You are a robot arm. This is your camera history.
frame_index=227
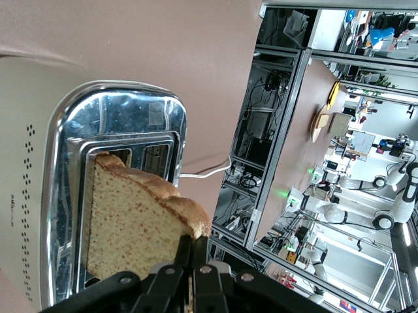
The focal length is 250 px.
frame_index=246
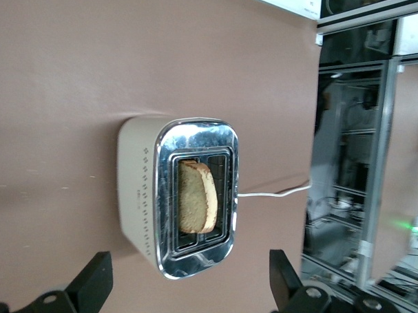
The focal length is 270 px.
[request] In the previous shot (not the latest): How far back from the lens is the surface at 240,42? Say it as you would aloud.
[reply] sixty-six centimetres
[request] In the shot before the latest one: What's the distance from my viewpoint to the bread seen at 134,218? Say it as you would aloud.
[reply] eighteen centimetres
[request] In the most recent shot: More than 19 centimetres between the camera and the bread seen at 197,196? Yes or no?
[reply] yes
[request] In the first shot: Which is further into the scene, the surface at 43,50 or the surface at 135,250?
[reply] the surface at 43,50
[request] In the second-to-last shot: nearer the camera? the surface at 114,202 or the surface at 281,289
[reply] the surface at 281,289
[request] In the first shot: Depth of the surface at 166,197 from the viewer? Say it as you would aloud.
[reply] seventeen centimetres
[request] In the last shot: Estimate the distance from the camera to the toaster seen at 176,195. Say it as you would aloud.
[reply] thirty-eight centimetres
